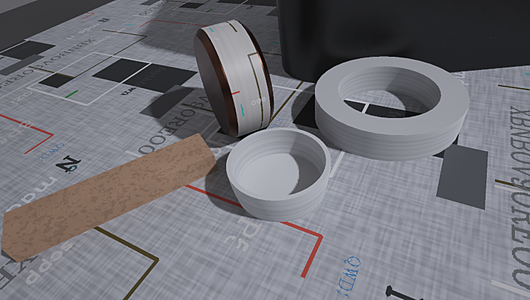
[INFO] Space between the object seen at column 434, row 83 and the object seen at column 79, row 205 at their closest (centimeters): 8.7 centimetres
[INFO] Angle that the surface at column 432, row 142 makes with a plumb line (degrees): 0 deg
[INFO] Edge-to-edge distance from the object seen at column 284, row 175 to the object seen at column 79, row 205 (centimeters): 1.6 centimetres
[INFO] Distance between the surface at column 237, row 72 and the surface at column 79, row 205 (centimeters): 13.2 centimetres
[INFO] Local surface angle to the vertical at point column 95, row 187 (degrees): 90 deg
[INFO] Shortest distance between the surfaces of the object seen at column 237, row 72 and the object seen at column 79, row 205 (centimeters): 1.9 centimetres
